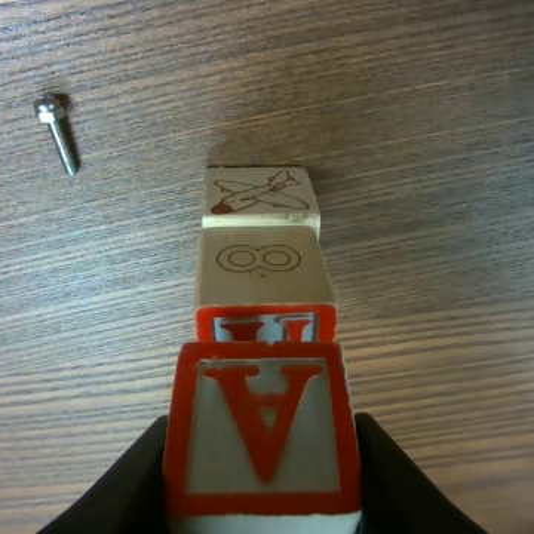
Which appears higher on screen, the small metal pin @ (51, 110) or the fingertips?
The small metal pin @ (51, 110)

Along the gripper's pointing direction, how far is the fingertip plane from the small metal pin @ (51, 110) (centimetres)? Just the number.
6.0

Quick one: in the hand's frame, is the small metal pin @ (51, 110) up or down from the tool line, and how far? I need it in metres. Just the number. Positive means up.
0.054

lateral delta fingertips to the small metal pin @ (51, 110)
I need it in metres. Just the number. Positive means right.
-0.057

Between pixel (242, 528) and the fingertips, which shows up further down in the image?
Pixel (242, 528)

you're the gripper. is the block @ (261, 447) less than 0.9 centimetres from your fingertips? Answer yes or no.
No

